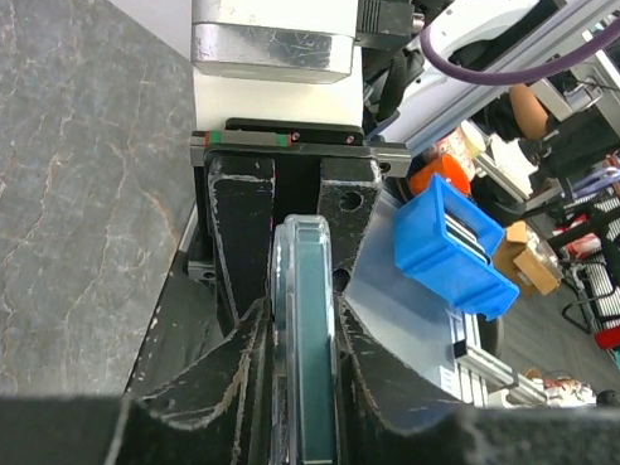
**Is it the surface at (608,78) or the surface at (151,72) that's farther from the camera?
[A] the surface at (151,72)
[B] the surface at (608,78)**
[B] the surface at (608,78)

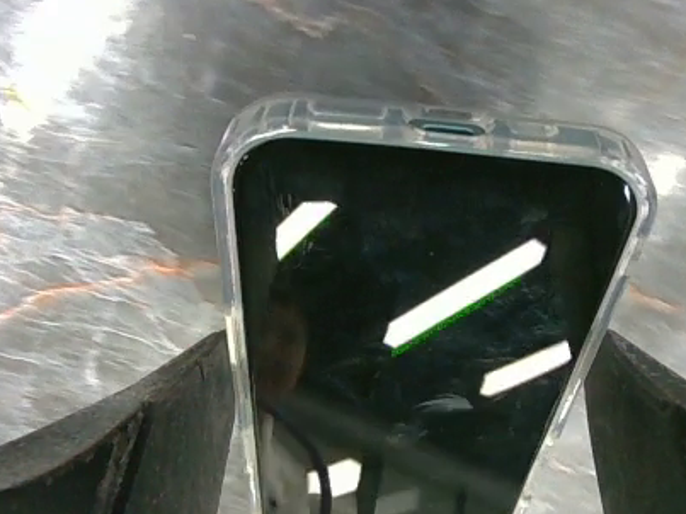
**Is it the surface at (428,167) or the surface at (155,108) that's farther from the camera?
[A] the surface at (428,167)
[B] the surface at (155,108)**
[B] the surface at (155,108)

